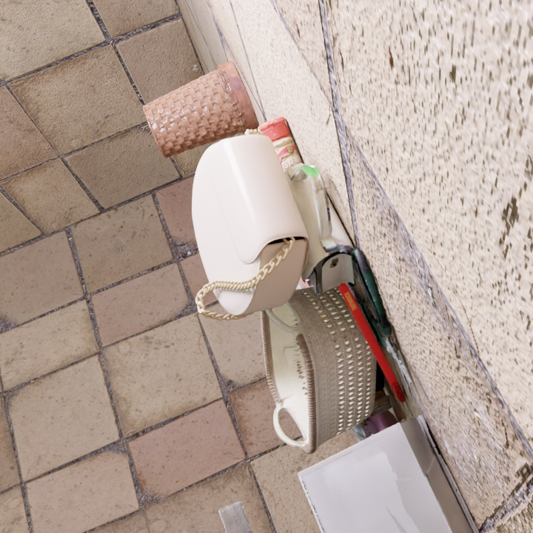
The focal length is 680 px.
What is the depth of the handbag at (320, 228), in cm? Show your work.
Edges: (311, 165), (329, 289)
True size ~ 15.6 cm
Size in pixels = sqrt((329 - 311)**2 + (289 - 165)**2) = 125 px
Distance = focal length * true size / size in pixels = 680 * 15.6 / 125 = 84.9 cm
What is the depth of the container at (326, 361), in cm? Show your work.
Edges: (312, 287), (312, 452)
True size ~ 24.7 cm
Size in pixels = 452 - 287 = 165 px
Distance = focal length * true size / size in pixels = 680 * 24.7 / 165 = 101.8 cm
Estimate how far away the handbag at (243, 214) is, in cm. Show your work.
Edges: (244, 134), (254, 313)
True size ~ 22.7 cm
Size in pixels = sqrt((254 - 244)**2 + (313 - 134)**2) = 179 px
Distance = focal length * true size / size in pixels = 680 * 22.7 / 179 = 86.2 cm
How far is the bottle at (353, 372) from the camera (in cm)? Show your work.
Edges: (343, 304), (343, 426)
True size ~ 20.4 cm
Size in pixels = 426 - 304 = 122 px
Distance = focal length * true size / size in pixels = 680 * 20.4 / 122 = 113.7 cm
